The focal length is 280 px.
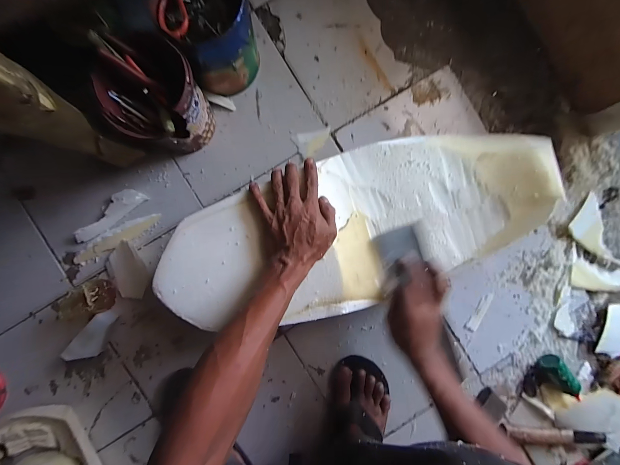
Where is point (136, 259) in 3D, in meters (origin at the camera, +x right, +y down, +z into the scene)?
(-0.325, 0.050, 0.519)

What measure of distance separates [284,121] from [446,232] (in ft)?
1.24

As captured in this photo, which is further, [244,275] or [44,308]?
[44,308]

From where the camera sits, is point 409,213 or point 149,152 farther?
point 149,152

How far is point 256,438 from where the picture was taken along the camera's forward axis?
0.55 meters

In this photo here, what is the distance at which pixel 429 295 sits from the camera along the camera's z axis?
0.43 m

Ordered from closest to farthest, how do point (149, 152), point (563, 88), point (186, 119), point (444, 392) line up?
point (444, 392) < point (186, 119) < point (149, 152) < point (563, 88)

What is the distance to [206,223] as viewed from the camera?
430 millimetres

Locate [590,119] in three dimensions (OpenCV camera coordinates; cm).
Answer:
(57.2, -23.1, 56.4)

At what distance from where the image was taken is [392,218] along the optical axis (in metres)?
0.47

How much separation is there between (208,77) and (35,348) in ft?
1.98

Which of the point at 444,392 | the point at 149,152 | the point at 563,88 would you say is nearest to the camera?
the point at 444,392

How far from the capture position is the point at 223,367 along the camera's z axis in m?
0.29

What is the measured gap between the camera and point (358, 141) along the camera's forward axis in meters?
0.57

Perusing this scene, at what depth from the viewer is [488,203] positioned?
455 millimetres

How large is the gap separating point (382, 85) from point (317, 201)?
0.33 meters

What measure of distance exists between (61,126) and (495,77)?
2.585 feet

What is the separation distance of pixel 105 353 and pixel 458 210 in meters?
0.70

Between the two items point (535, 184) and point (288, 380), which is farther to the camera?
point (288, 380)

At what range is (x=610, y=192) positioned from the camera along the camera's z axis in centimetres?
60.2

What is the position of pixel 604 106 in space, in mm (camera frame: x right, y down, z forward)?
(571, -245, 537)

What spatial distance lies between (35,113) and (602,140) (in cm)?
100.4

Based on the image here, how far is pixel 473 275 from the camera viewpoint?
0.58 meters
